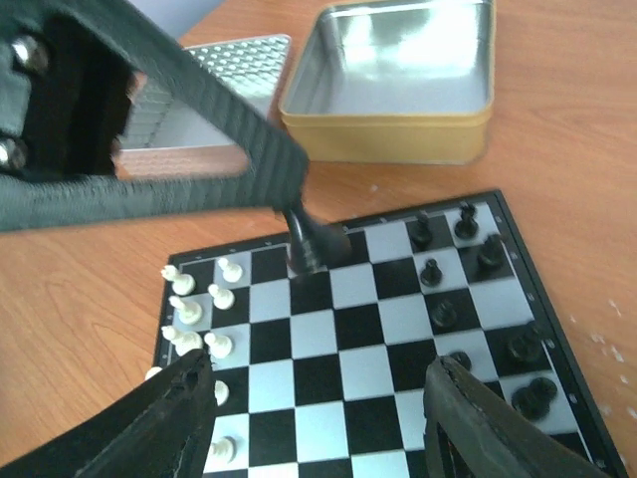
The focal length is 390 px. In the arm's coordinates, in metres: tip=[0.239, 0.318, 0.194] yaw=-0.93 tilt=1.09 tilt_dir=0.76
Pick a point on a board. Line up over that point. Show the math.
Board: pixel (336, 344)
Where the gripper would land: (388, 444)
Gap right in the image ~ -0.028 m
Gap up in the image ~ 0.062 m
Image right, in the arm's axes = (cos(yaw), sin(yaw)) = (cos(-0.93), sin(-0.93)) = (0.598, -0.802)
Image up, in the arm's axes = (-sin(yaw), cos(yaw)) = (0.802, 0.598)
Move = gap right * image right + gap up * image up = -0.028 * (0.598, -0.802) + 0.062 * (0.802, 0.598) = (0.033, 0.060) m
Goal = tip + move = (0.239, 0.318) + (0.033, 0.060) = (0.272, 0.378) m
Distance to move = sqrt(0.033**2 + 0.060**2) = 0.068 m
Already lined up (within 0.02 m)? 0.068 >= 0.02, so no
